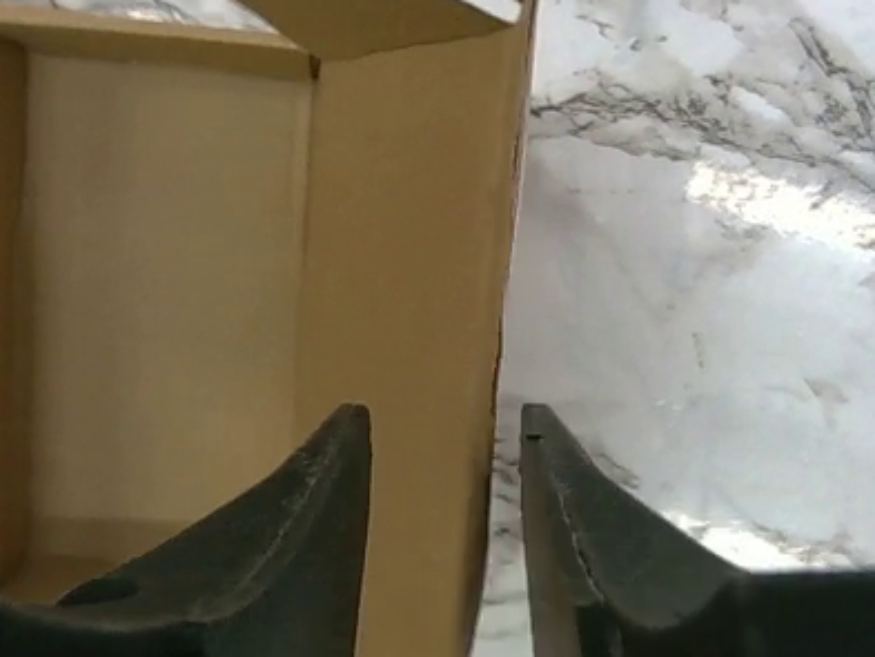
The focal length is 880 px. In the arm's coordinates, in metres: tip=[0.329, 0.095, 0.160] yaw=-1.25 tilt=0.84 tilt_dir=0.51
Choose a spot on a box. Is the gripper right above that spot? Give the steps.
Box: pixel (239, 232)
Spot straight below the gripper: (548, 345)
Offset right in the picture ≈ -0.102 m
Offset up in the picture ≈ 0.038 m
Picture right, in the arm's axes = (cos(yaw), sin(yaw)) = (cos(-1.25), sin(-1.25)) = (0.315, -0.949)
Picture up, in the arm's axes = (-sin(yaw), cos(yaw)) = (0.949, 0.315)
Move = offset right * picture right + offset up * picture up = -0.102 * (0.315, -0.949) + 0.038 * (0.949, 0.315) = (0.004, 0.109) m
New position = tip + move = (0.329, 0.095) + (0.004, 0.109) = (0.333, 0.204) m
Distance to move = sqrt(0.004^2 + 0.109^2) = 0.109 m
Lined up (within 0.02 m)? 0.109 >= 0.02, so no
